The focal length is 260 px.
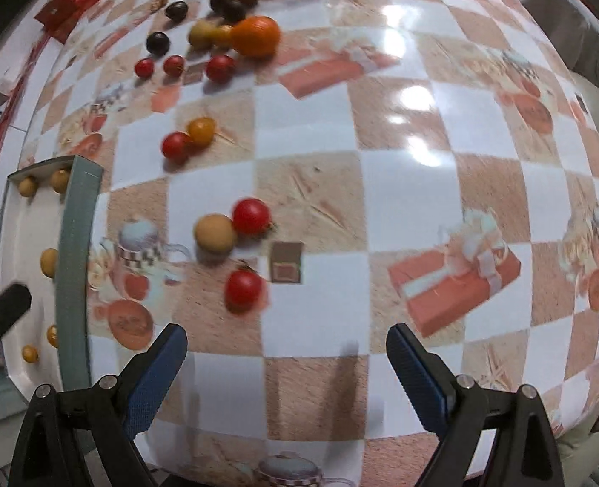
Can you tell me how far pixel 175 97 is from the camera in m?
0.177

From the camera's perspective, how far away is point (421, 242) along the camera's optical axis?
0.487 feet

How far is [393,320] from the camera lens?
14.7cm

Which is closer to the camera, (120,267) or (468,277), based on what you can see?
(468,277)

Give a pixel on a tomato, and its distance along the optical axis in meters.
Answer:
(243,290), 0.143 meters

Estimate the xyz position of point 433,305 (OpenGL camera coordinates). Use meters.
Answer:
(0.084, -0.037, -0.145)

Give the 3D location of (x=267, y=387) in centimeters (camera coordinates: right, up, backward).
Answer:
(-2.0, -9.4, -15.2)

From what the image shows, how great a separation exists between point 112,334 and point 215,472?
0.144 meters

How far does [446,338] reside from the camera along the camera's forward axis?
0.142 metres

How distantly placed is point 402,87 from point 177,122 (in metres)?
0.173

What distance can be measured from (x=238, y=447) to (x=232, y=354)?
0.077 m

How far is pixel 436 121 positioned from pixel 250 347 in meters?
0.199

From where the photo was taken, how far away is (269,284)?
0.157 m

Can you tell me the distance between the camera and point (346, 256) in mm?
153

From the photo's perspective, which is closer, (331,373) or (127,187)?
(331,373)

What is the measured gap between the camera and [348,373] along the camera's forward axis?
5.79 inches

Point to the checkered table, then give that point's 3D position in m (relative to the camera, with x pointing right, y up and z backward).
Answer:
(313, 185), at (0.009, 0.035, -0.158)

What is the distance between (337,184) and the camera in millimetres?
156

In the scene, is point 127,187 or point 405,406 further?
point 127,187
